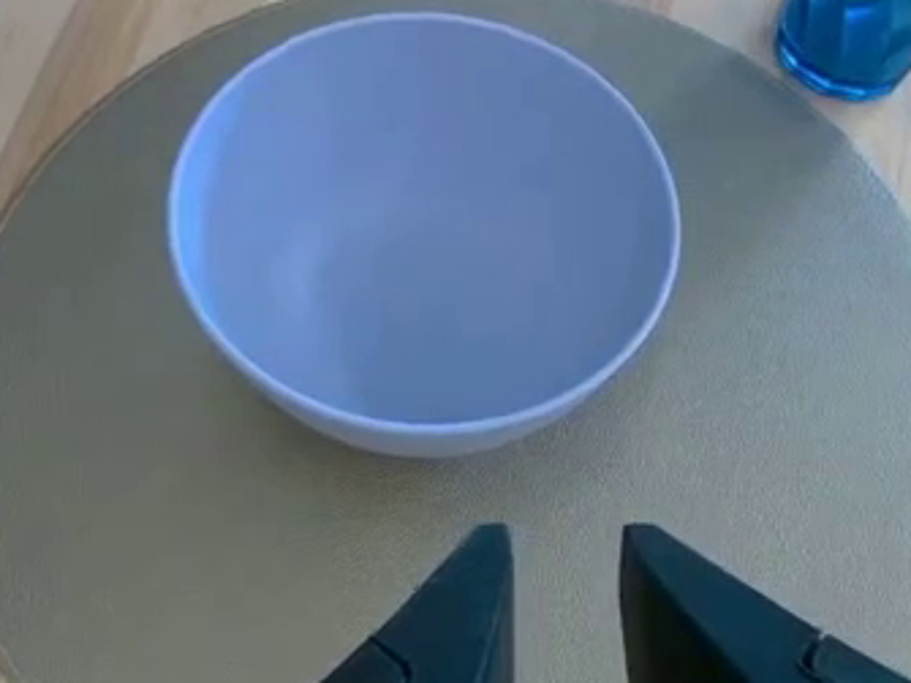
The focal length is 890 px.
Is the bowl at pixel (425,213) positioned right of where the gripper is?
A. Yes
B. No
B

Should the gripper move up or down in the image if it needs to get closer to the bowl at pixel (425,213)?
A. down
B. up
B

